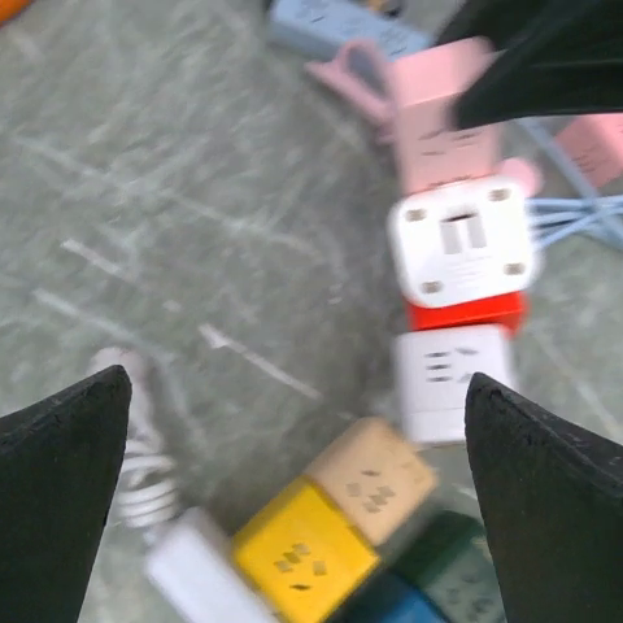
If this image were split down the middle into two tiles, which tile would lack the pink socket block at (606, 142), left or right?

Left

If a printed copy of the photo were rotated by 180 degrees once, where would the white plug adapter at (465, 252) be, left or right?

Left

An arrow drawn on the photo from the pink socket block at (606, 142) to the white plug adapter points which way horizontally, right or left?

Left

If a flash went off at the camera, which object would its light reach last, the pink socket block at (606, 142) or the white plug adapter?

The pink socket block

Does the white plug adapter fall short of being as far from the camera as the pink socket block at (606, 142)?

Yes

